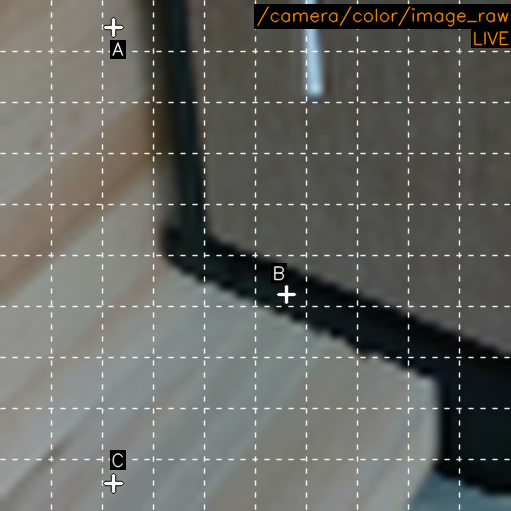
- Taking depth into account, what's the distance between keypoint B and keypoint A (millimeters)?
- ~139mm
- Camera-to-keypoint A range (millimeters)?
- That's 516mm.
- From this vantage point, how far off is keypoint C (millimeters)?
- 559mm from the camera.
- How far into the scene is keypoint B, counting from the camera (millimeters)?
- That's 514mm.
